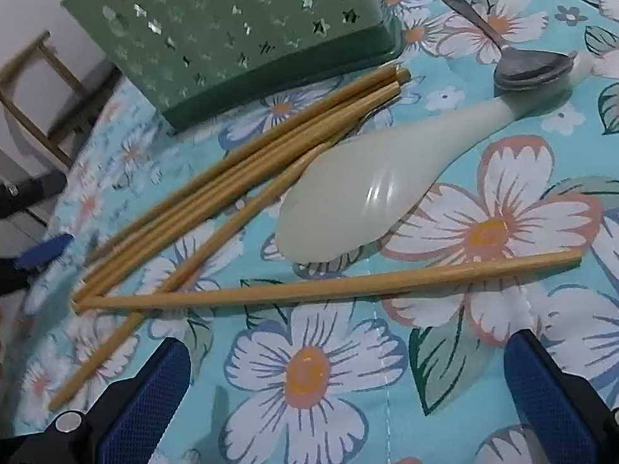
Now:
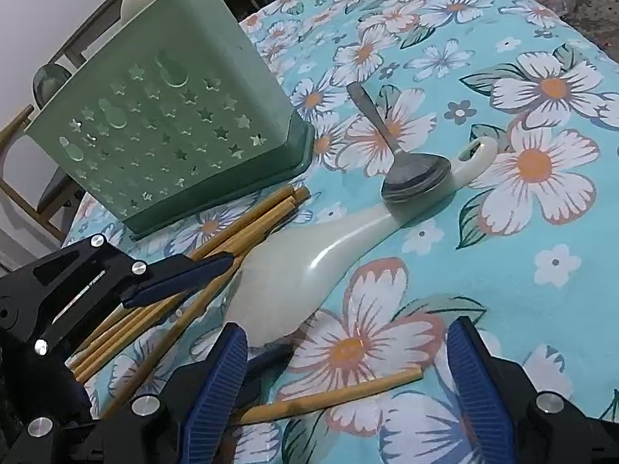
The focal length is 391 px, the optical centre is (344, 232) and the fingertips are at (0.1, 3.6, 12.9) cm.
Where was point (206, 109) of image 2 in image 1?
out of view
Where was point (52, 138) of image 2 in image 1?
[94, 8]
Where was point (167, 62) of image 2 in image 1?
out of view
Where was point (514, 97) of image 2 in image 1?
out of view
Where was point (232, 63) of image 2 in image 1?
out of view
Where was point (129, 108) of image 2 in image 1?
out of view
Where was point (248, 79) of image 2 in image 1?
out of view
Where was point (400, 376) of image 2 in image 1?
[556, 257]
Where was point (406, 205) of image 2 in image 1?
[525, 96]
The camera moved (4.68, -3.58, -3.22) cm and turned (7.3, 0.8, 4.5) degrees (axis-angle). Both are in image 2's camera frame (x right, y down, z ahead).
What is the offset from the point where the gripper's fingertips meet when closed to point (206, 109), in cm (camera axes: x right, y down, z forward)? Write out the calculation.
Match in image 1: out of view, so can't triangulate
Depth by eye ≈ 22.1 cm
Right of the camera ≈ -8.5 cm
Down from the camera ≈ -7.5 cm
From the fingertips = (right, down, depth) - fingertips = (-8.5, -7.5, 22.1) - (0.1, 3.6, 12.9) = (-8.6, -11.1, 9.2) cm
Would closing now pinch that exact spot? no
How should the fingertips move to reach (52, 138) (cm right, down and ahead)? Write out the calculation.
Match in image 1: (94, 8)
Lens distortion: too large to triangulate
Depth by eye ≈ 22.9 cm
Right of the camera ≈ -22.1 cm
Down from the camera ≈ -7.1 cm
From the fingertips = (right, down, depth) - fingertips = (-22.1, -7.1, 22.9) - (0.1, 3.6, 12.9) = (-22.2, -10.7, 10.0) cm
Would closing now pinch that exact spot? no
